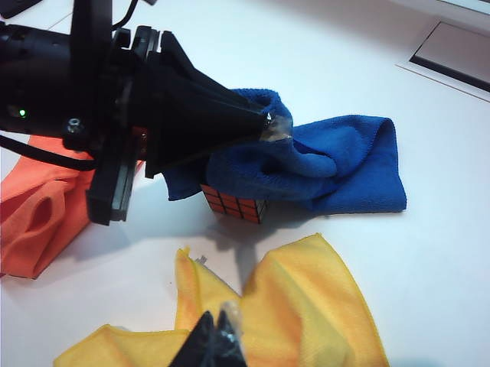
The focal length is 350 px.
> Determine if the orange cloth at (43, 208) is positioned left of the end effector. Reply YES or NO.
YES.
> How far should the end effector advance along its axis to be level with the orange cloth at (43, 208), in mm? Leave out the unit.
213
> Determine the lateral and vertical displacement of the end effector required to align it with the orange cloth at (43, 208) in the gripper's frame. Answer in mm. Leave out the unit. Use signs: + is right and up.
[-198, -120]
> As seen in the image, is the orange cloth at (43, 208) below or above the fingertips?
Above.
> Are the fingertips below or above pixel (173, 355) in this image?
Above.
